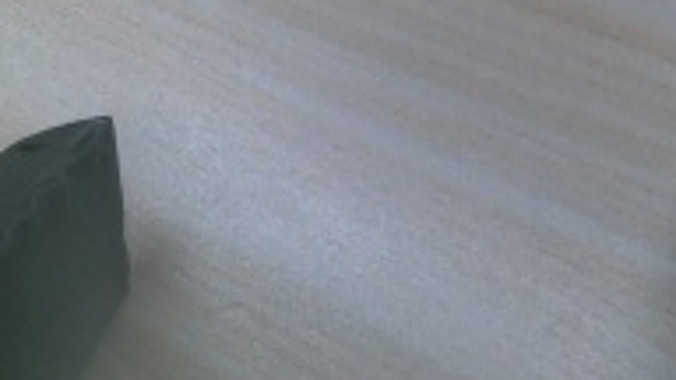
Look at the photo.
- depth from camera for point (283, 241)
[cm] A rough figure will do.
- ~11 centimetres
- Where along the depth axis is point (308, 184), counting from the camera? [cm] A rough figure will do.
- ~11 centimetres
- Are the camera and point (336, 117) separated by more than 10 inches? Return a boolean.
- false
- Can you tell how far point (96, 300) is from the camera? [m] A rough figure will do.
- ~0.09 metres
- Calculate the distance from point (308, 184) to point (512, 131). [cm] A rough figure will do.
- ~3 centimetres
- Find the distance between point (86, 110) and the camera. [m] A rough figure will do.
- ~0.11 metres
